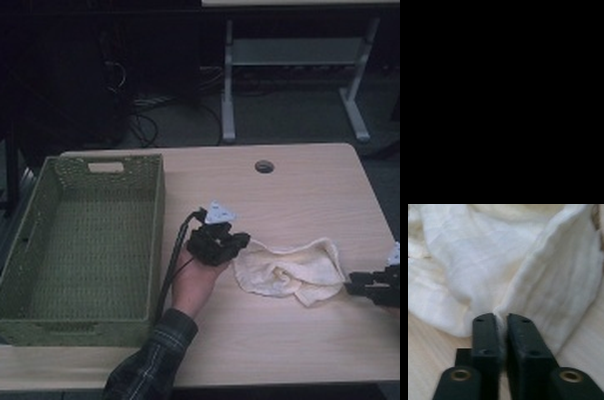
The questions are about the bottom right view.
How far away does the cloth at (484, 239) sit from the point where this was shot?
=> 12cm
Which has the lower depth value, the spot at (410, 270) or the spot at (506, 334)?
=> The spot at (506, 334)
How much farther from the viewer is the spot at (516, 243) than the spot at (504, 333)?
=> 3cm
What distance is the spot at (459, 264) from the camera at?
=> 11cm
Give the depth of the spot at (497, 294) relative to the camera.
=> 10cm
